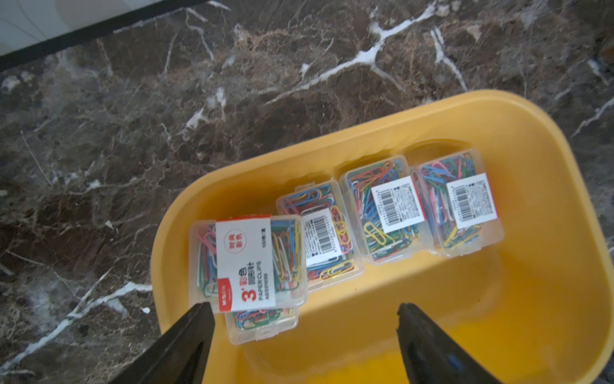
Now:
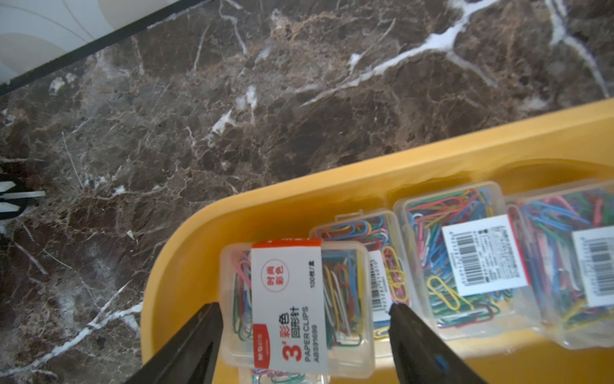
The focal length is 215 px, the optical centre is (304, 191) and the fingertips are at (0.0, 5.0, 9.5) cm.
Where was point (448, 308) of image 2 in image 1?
[379, 244]
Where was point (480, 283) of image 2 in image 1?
[396, 223]
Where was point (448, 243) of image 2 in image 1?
[375, 198]
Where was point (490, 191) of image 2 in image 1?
[400, 162]
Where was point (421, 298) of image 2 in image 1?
[360, 241]
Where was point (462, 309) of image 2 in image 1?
[387, 243]
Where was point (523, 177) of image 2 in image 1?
[421, 153]
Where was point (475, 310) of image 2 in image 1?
[395, 243]
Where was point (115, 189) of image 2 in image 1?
[90, 184]
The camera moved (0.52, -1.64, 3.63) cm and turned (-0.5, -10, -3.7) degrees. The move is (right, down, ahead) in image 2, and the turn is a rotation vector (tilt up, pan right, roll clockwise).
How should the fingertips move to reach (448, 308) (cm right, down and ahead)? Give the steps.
Same point in image 1: (379, 244)
Lens distortion: small
With the camera's turn undone = (379, 244) rotated by (0.5, 10, 3.7) degrees = (420, 253)
Parallax in y = 253 - 308 = -55 px
Pixels from centre = 253 - 191 = 62 px
Depth = (focal length * move down - pixels from centre * move ahead) / parallax = (215 * (-1.64) - 62 * 3.63) / (-55) = (-352.6 - 225.06) / (-55) = -577.66 / (-55) = 10.5 cm
Right of the camera ~ 7.1 cm
Down from the camera ~ 5.3 cm
Offset = (right, down, depth) - fingertips = (7.1, 5.3, 10.5) - (0.0, 5.0, 9.5) = (7.1, 0.3, 1.0) cm
Would closing now pinch that exact spot? no
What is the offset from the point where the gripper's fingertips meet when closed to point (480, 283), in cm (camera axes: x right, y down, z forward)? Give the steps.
Same point in image 1: (396, 223)
Lens distortion: small
With the camera's turn undone = (396, 223) rotated by (0.5, 10, 3.7) degrees = (442, 232)
Parallax in y = 232 - 283 = -51 px
Pixels from centre = 232 - 191 = 41 px
Depth = (focal length * move down - pixels from centre * move ahead) / parallax = (215 * (-1.64) - 41 * 3.63) / (-51) = (-352.6 - 148.83) / (-51) = -501.43 / (-51) = 9.8 cm
Right of the camera ~ 8.1 cm
Down from the camera ~ 3.9 cm
Offset = (right, down, depth) - fingertips = (8.1, 3.9, 9.8) - (0.0, 5.0, 9.5) = (8.1, -1.1, 0.3) cm
Would closing now pinch that exact spot? no
